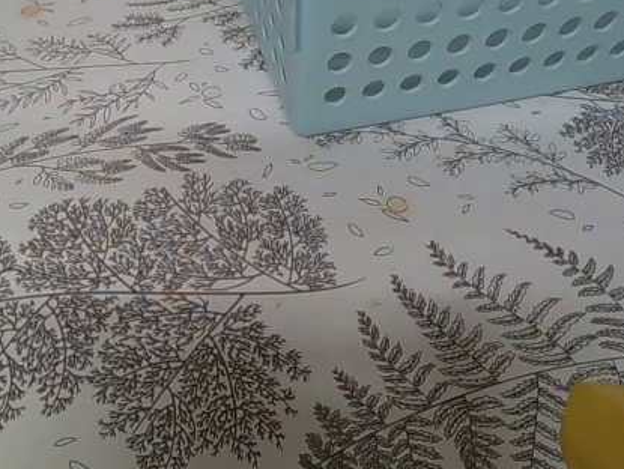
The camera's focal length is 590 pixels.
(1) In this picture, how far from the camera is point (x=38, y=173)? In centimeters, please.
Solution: 21.4 cm
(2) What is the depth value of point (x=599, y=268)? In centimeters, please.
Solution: 20.2 cm
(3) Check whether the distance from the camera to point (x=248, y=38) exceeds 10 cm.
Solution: Yes
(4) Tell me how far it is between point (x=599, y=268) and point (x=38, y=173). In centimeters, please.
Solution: 20.2 cm
